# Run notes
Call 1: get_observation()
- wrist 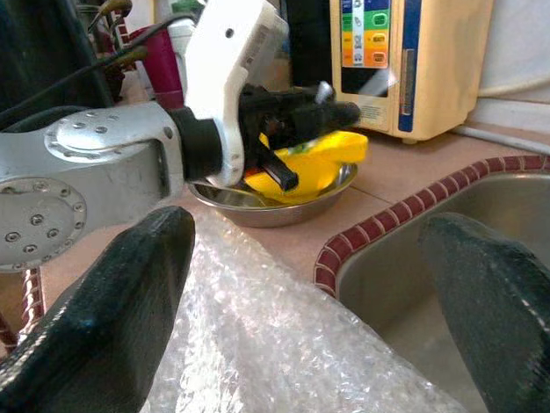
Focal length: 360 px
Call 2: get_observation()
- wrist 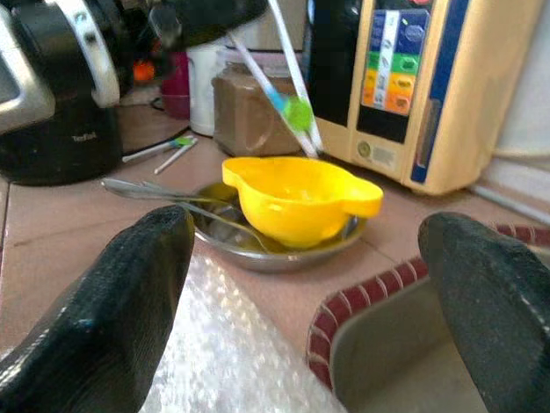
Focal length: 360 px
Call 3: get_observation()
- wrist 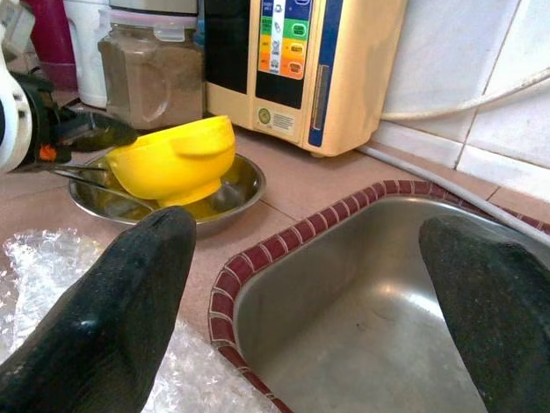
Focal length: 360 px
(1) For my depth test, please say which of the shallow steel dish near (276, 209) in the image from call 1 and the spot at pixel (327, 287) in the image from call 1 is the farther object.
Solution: It's the shallow steel dish near (276, 209) in the image from call 1.
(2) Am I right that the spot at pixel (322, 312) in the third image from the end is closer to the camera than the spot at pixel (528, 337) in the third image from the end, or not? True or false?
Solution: False.
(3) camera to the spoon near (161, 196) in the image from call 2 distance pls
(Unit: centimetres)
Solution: That's 31.1 cm.
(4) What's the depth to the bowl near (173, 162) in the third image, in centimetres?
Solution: Its depth is about 25.6 cm.
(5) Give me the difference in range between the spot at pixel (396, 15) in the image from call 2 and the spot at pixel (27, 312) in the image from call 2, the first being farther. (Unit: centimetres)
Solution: Close to 12.6 cm.
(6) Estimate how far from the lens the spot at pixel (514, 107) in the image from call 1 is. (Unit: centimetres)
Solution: Looks like 44.7 cm.
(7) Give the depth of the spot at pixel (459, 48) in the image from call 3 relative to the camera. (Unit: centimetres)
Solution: Maybe 41.9 cm.
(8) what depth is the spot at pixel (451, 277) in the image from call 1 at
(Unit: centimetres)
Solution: I'd estimate 8.6 cm.
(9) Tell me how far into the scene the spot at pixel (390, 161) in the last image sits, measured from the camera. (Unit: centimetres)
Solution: Roughly 44.8 cm from the viewpoint.
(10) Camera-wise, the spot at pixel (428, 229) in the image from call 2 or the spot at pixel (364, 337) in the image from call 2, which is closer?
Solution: The spot at pixel (428, 229) in the image from call 2 is closer.
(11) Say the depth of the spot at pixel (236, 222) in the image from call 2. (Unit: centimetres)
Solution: Looks like 31.0 cm.
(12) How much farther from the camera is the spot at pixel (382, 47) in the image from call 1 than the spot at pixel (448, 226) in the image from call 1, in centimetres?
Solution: It's 29.6 cm farther away.
